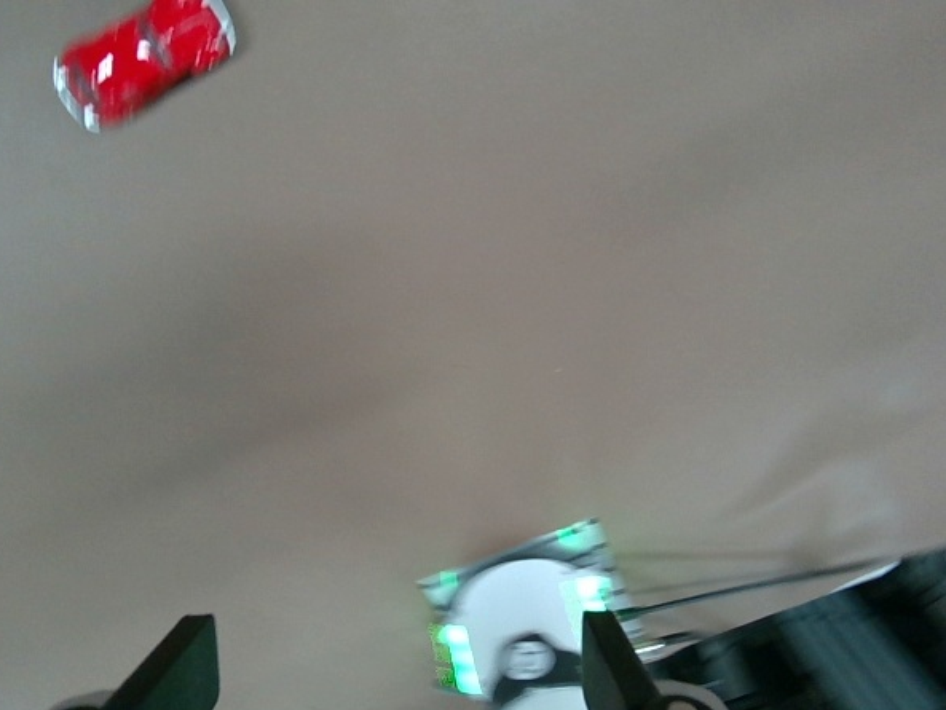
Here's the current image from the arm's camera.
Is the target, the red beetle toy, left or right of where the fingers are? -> left
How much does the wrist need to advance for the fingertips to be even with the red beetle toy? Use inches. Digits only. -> 10.0
